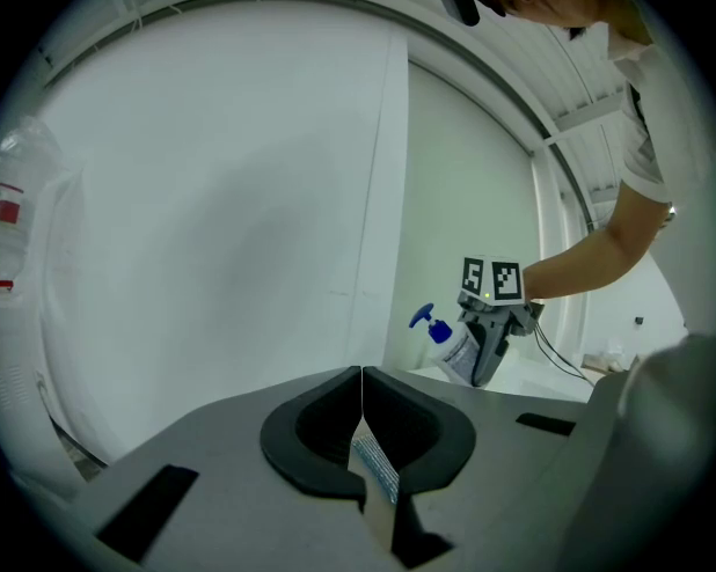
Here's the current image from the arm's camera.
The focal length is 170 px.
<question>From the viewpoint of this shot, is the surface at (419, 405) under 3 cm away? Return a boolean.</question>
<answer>false</answer>
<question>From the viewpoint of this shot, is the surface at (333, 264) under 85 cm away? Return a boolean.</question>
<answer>true</answer>
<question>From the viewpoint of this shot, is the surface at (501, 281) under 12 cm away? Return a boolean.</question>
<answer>false</answer>
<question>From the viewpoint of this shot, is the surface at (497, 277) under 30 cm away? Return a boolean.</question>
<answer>true</answer>
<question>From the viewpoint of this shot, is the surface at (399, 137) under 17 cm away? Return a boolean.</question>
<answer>false</answer>
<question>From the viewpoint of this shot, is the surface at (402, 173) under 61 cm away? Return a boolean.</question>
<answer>true</answer>
